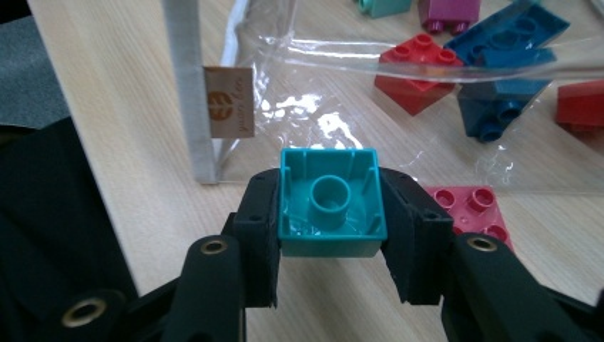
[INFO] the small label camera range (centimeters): 12
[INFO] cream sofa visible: No
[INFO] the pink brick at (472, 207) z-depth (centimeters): 13
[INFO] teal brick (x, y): (328, 200)
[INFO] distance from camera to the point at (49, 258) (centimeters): 20
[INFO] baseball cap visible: No
